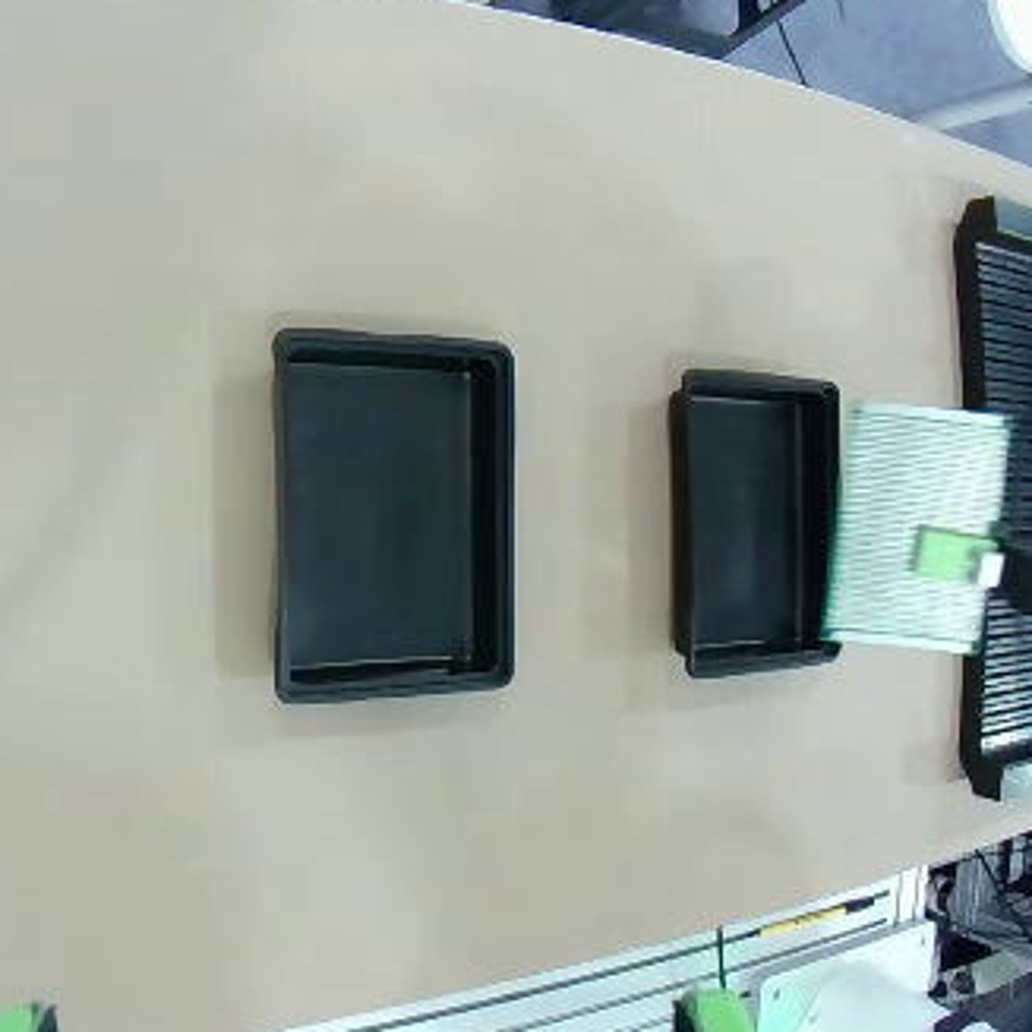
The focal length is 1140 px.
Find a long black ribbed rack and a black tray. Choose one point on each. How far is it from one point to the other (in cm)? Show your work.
Long black ribbed rack: at (1020, 263), depth ~ 78.2 cm
Black tray: at (389, 424), depth ~ 60.8 cm
Offset across the image ~ 56.0 cm
Depth offset = 78.2 - 60.8 = 17.4 cm
Distance = sqrt(offset across the image**2 + depth offset**2) = sqrt(56.0**2 + 17.4**2) = 58.6 cm
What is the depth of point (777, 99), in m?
0.69
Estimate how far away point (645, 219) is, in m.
0.66
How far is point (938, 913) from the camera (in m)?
2.11
